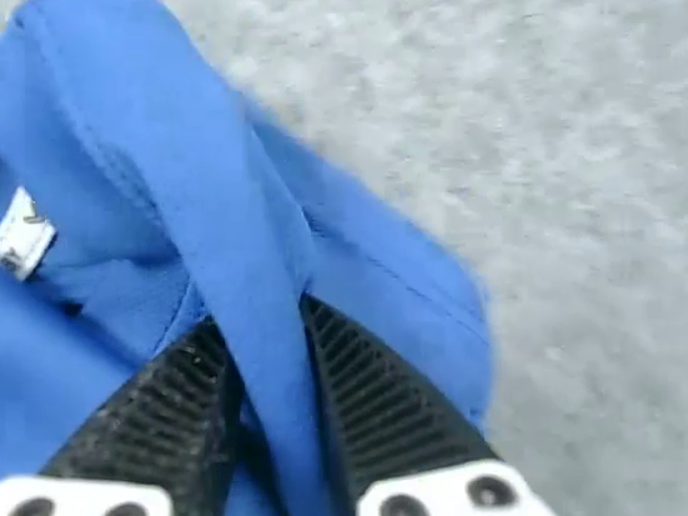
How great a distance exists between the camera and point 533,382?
16.3 centimetres

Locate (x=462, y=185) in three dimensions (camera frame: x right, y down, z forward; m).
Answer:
(0.034, -0.021, 0.166)

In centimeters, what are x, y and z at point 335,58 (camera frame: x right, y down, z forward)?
(-0.3, -5.9, 16.4)

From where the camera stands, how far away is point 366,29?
0.17m

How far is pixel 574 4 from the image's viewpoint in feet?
0.59

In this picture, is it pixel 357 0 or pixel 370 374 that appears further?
pixel 357 0

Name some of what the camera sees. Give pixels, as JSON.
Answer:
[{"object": "blue shirt", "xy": [114, 166]}]

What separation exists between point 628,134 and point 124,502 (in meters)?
0.17

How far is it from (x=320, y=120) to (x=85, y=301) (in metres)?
0.08

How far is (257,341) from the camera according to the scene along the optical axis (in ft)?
0.38

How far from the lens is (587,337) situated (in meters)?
0.17

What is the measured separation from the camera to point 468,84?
170 mm

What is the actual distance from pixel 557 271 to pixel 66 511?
0.457ft

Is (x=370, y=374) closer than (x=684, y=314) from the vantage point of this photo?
Yes

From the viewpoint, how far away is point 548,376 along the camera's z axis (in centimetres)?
16.4

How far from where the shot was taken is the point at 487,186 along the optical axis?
0.549ft

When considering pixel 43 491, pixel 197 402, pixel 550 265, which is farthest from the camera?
pixel 550 265

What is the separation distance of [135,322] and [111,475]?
5.7cm
